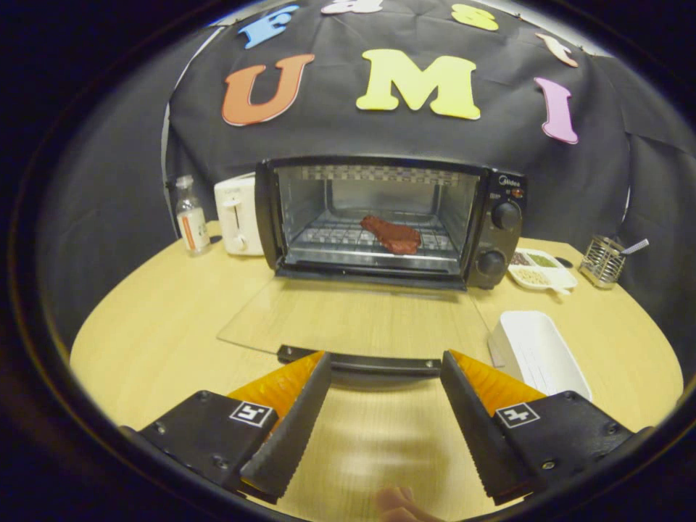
Does the white toaster at (237, 215) lie beyond 500 millimeters of the camera? (yes/no)
Answer:
No
Which of the divided snack tray at (541, 270) or the black toaster oven at (499, 217) is the shorter distance from the camera?
Answer:
The black toaster oven
Has point (536, 354) got more than 400 millimeters of space between it and the camera? (yes/no)
Answer:
No
Which would the camera see as farther away: the white rectangular dish at (543, 351) or point (443, 290)?
Answer:
Point (443, 290)
How much distance separates the camera from point (542, 264)?
Answer:
Roughly 339 millimeters
Can you tell me whether point (323, 330) or point (296, 237) is closer to the camera?
Answer:
Point (323, 330)
Tell me how far into the scene point (246, 328) sits, measured from the camera.
Answer:
Roughly 252 millimeters
